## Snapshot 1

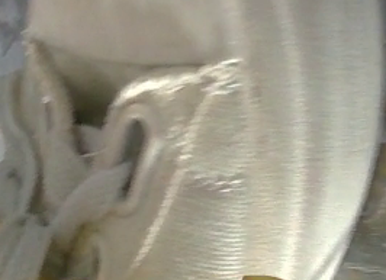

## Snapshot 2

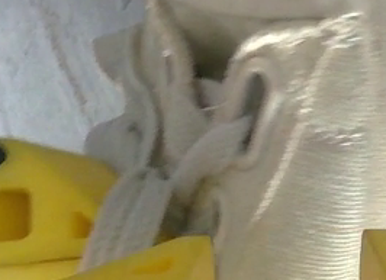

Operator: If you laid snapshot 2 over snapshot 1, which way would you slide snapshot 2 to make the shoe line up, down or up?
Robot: down
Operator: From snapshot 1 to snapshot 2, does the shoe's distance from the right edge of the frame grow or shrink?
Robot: shrink
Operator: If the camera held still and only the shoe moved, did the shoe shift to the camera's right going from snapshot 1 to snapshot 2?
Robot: yes
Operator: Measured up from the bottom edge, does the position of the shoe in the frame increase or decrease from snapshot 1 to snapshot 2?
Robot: increase
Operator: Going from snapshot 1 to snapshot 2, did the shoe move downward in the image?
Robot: no
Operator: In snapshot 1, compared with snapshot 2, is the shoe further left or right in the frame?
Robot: left
